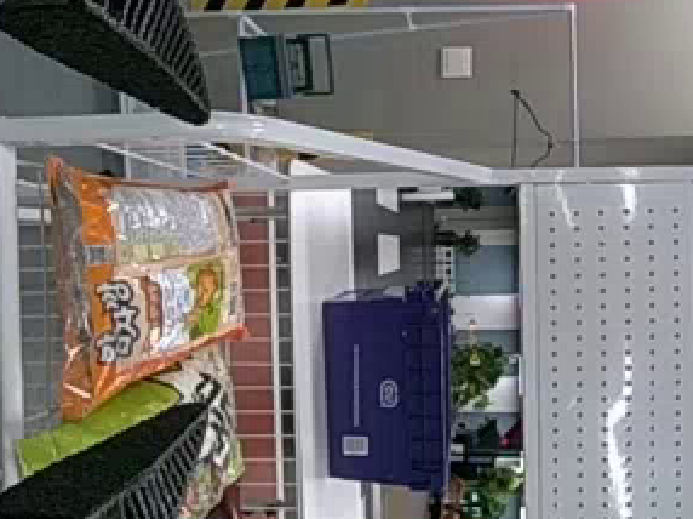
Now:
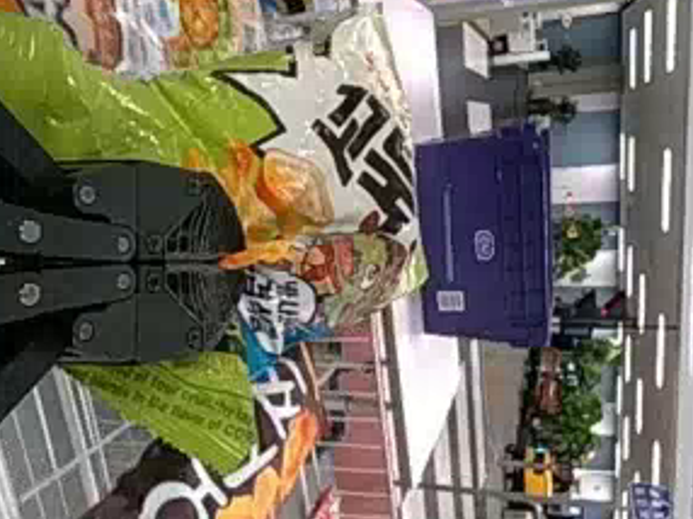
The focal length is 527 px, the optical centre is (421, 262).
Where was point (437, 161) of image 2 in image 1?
[347, 317]
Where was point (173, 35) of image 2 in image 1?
[185, 312]
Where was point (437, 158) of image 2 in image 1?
[347, 315]
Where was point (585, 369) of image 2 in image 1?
[488, 500]
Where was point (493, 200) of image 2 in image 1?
[397, 353]
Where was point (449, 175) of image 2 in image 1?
[357, 331]
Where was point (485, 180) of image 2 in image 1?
[391, 336]
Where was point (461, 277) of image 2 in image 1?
[366, 423]
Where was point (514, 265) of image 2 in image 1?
[416, 412]
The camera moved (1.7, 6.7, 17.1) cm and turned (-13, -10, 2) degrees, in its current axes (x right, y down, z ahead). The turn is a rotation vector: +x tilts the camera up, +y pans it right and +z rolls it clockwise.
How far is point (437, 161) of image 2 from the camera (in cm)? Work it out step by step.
Match in image 1: (347, 317)
Lens distortion: small
With the camera's turn undone = (347, 317) rotated by (13, 10, -2) degrees = (440, 198)
Disparity in y = 198 - 161 = 37 px
Pixels from centre = 198 - 262 = -64 px
Depth = (focal length * move down - pixels from centre * move ahead) / disparity = (527 * 6.7 - (-64) * 17.1) / 37 = (3530.9 - (-1094.4)) / 37 = 4625.3 / 37 = 125.0 cm
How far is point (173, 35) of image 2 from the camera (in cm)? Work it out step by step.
Match in image 1: (185, 312)
Lens distortion: small
With the camera's turn undone = (185, 312) rotated by (13, 10, -2) degrees = (288, 198)
Disparity in y = 198 - 35 = 163 px
Pixels from centre = 198 - 262 = -64 px
Depth = (focal length * move down - pixels from centre * move ahead) / disparity = (527 * 6.7 - (-64) * 17.1) / 163 = (3530.9 - (-1094.4)) / 163 = 4625.3 / 163 = 28.4 cm
